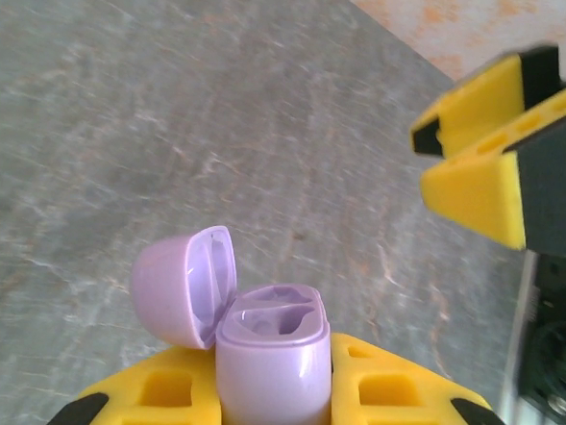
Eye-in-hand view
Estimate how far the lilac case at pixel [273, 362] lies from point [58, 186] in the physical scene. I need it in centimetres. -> It comes to 27.7cm.
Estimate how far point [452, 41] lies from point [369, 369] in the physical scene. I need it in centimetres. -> It comes to 60.6cm.
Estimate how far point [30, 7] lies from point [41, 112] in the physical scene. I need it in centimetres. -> It comes to 11.7cm.
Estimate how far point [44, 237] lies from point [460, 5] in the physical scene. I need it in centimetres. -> It comes to 57.0cm.
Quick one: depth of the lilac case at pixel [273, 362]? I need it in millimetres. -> Roughly 56mm.
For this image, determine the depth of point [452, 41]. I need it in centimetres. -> The camera is 55.5cm from point [452, 41].
